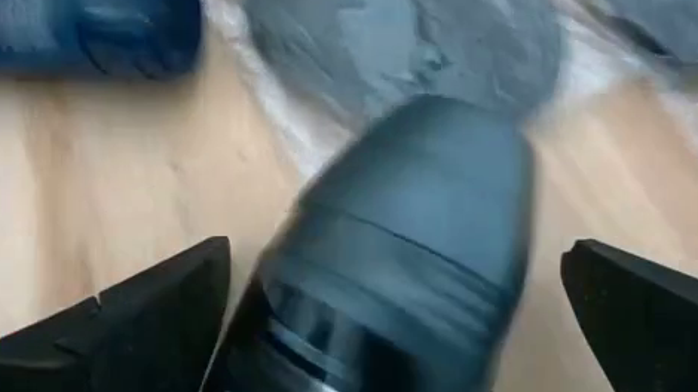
> Direction in the image for moving the dark bottle at <391, 275> to the grey discs at <406, 15>? Answer up or down.
up
> depth check: moving the grey discs at <406, 15> to the dark bottle at <391, 275>, does it go closer to the camera or farther from it?
closer
